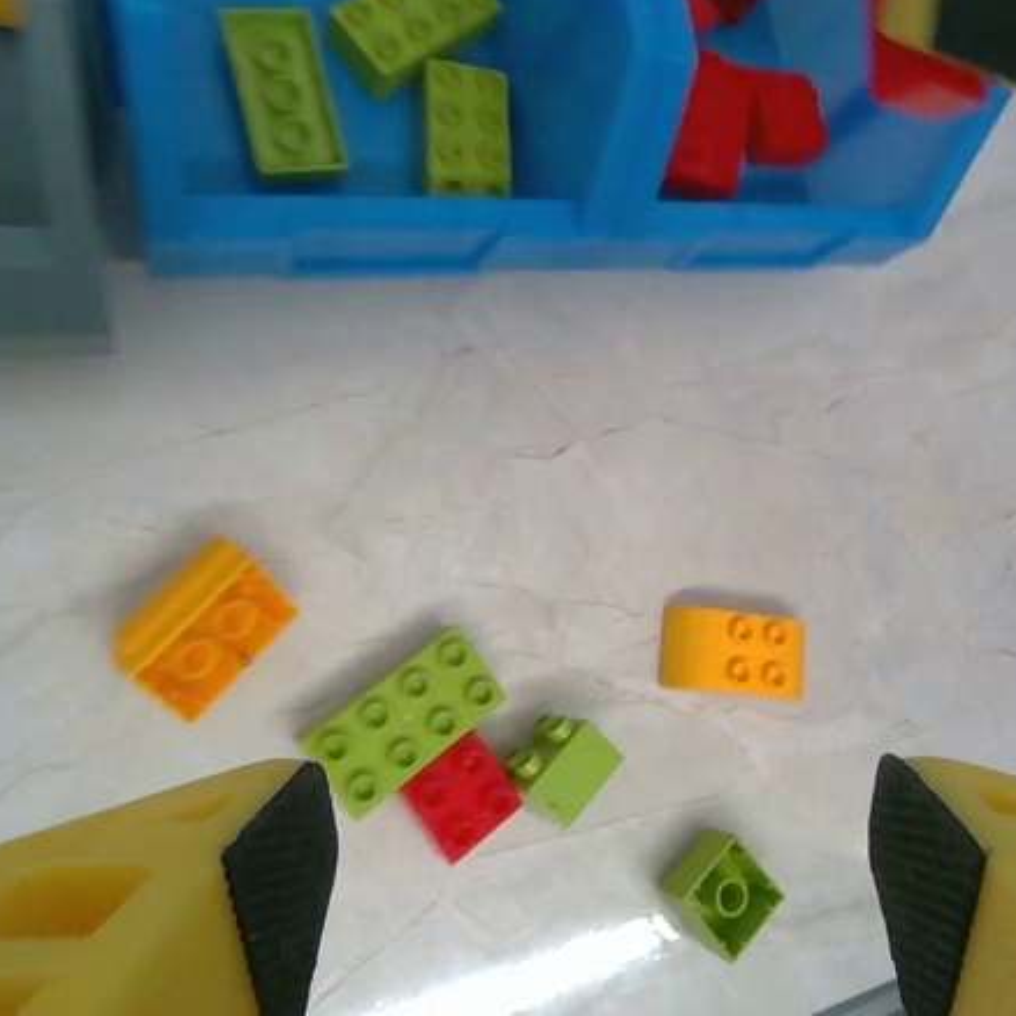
Which way does the lone green brick at pixel (722, 894) slide in the picture if it's pulled away from the small red brick at pixel (460, 796), left or right? -> right
In the camera's view, which way would the lone green brick at pixel (722, 894) need to slide to line up with the long green brick at pixel (404, 720): right or left? -> left
If the small green brick at pixel (564, 766) slid into the long green brick at pixel (404, 720), which way would the long green brick at pixel (404, 720) get knocked from the camera's view, left or right? -> left
If the frame were rotated by one half-turn, where would the small red brick at pixel (460, 796) sit relative to the orange brick at pixel (205, 627), left or right? -> left
